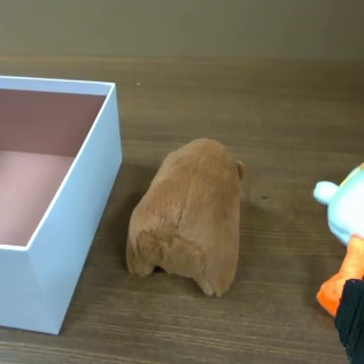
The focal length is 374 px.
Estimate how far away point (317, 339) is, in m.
0.25
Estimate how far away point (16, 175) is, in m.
0.38
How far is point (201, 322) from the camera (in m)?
0.26
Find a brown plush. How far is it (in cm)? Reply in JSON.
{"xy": [188, 217], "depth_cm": 24.2}
